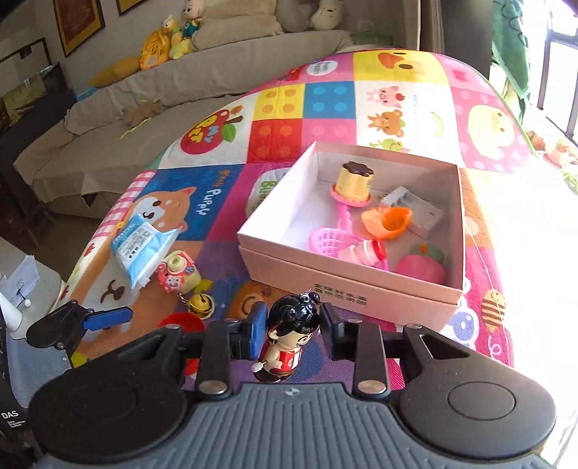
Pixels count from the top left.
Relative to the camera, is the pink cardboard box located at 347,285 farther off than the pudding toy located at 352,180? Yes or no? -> no
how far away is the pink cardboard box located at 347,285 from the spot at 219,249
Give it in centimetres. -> About 17.7 centimetres.
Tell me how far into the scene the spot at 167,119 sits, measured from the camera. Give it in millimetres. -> I'd estimate 1085 millimetres.
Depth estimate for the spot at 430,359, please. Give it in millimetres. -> Estimated at 65 millimetres.
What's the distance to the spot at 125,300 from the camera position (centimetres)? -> Approximately 28.6 centimetres.
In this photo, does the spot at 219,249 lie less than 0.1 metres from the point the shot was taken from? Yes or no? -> no
